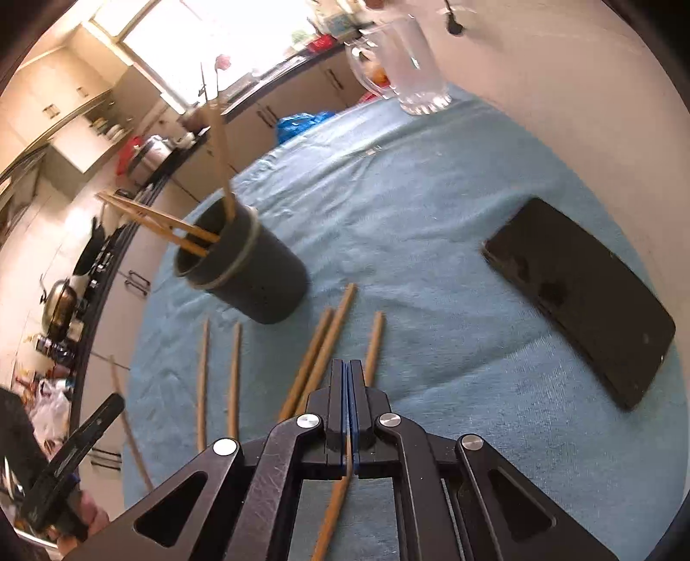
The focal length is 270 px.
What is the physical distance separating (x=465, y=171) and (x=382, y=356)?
19.2 centimetres

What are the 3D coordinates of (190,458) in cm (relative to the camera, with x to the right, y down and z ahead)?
(-16.3, 17.5, 21.6)

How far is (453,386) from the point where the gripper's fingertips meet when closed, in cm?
7.3

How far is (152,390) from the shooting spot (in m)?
0.307

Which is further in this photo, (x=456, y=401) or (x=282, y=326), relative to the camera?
(x=282, y=326)

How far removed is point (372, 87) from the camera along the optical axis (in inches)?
12.33

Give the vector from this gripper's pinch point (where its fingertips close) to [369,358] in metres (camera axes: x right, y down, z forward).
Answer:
(0.019, 0.006, 0.051)

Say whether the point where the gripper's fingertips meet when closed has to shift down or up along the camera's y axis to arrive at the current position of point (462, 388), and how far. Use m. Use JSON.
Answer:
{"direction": "down", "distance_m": 0.019}

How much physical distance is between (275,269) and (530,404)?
0.207 m

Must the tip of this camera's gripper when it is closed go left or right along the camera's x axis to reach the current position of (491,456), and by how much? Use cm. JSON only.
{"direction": "right", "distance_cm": 4.2}

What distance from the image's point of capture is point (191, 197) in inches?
56.28

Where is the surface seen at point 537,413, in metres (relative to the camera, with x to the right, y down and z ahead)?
(0.114, 0.067, 0.110)

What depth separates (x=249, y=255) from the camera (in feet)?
0.607

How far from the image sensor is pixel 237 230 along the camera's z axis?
6.84 inches

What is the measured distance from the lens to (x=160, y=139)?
1168mm

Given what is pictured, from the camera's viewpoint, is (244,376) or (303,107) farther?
(303,107)

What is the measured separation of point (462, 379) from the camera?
14.5cm

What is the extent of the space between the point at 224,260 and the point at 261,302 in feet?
0.175

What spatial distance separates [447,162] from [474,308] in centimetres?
16.8

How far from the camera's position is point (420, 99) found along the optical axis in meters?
0.291

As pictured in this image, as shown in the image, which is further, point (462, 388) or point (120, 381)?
point (120, 381)

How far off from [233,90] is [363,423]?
2.147 metres

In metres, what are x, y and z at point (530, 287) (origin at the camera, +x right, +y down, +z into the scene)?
(0.124, -0.007, 0.140)

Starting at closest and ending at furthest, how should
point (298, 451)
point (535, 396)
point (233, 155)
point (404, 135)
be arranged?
point (298, 451) → point (535, 396) → point (404, 135) → point (233, 155)

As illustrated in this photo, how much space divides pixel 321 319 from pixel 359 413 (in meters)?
0.139

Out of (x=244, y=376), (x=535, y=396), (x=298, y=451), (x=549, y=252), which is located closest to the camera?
(x=298, y=451)

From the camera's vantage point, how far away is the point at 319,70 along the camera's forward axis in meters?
0.927
